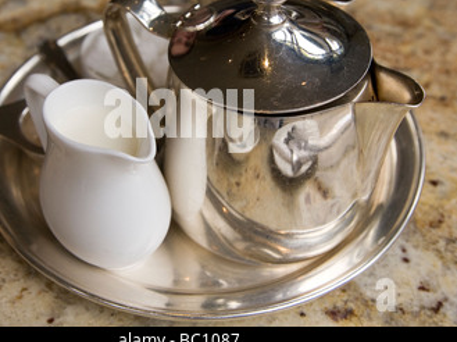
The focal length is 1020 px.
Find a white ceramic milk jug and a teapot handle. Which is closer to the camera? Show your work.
White ceramic milk jug: at (99, 171), depth: about 49.2 cm
Teapot handle: at (125, 35), depth: about 56.0 cm
Compare the depths: 49.2 < 56.0
Answer: white ceramic milk jug
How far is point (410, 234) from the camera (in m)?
0.575
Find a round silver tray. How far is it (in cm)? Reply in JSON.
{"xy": [182, 259], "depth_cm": 55.2}
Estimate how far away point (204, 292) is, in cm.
53.3
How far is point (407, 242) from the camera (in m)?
0.570
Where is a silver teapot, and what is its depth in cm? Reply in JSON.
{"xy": [271, 113], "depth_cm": 47.6}
